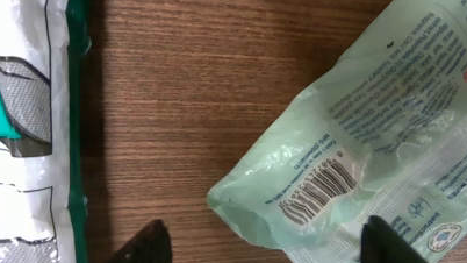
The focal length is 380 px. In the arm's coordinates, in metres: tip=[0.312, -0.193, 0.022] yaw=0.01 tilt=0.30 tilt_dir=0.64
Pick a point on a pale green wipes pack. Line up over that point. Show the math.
Pale green wipes pack: at (411, 136)
Going straight down, the gripper lands at: (250, 207)
Gap right in the picture ≈ 0.048 m
Gap up in the picture ≈ 0.020 m
Picture right, in the arm's axes = (cos(yaw), sin(yaw)) = (cos(0.01), sin(0.01)) = (1.000, 0.010)
Picture up, in the arm's axes = (-sin(yaw), cos(yaw)) = (-0.010, 1.000)
Move = gap right * picture right + gap up * picture up = 0.048 * (1.000, 0.010) + 0.020 * (-0.010, 1.000) = (0.048, 0.020) m
Target = tip + move = (0.312, -0.193) + (0.048, 0.020) = (0.360, -0.173) m
Distance to move = sqrt(0.048^2 + 0.020^2) = 0.052 m
Lined up to begin with (within 0.02 m)? 0.052 >= 0.02, so no
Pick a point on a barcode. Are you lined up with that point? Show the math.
Barcode: at (329, 183)
Going straight down, the gripper lands at: (250, 207)
Gap right in the picture ≈ 0.024 m
Gap up in the picture ≈ 0.007 m
Picture right, in the arm's axes = (cos(yaw), sin(yaw)) = (cos(0.01), sin(0.01)) = (1.000, 0.010)
Picture up, in the arm's axes = (-sin(yaw), cos(yaw)) = (-0.010, 1.000)
Move = gap right * picture right + gap up * picture up = 0.024 * (1.000, 0.010) + 0.007 * (-0.010, 1.000) = (0.024, 0.007) m
Target = tip + move = (0.312, -0.193) + (0.024, 0.007) = (0.336, -0.186) m
Distance to move = sqrt(0.024^2 + 0.007^2) = 0.025 m
Lined up (within 0.02 m)? 0.025 >= 0.02, so no
